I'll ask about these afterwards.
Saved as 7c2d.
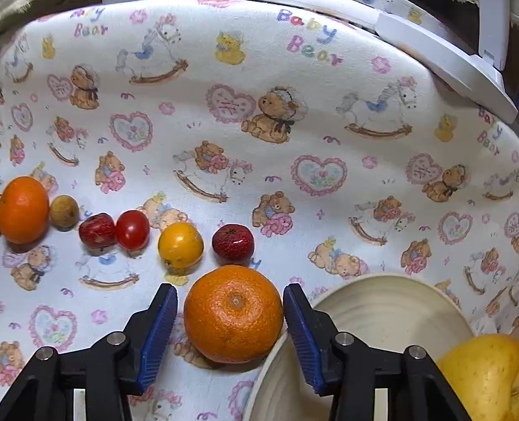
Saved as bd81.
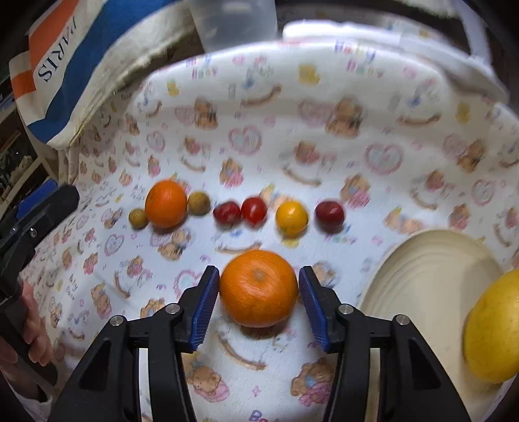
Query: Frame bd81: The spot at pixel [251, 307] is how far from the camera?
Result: Its depth is about 0.100 meters.
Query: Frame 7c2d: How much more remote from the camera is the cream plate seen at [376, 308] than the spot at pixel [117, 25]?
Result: 0.052 meters farther.
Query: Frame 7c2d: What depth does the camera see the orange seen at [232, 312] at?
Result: The camera is 0.105 meters from the orange seen at [232, 312].
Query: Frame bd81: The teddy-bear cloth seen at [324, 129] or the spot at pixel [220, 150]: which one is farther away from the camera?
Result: Farther: the spot at pixel [220, 150]
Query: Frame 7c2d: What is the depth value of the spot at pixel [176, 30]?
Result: I'd say 0.106 meters.
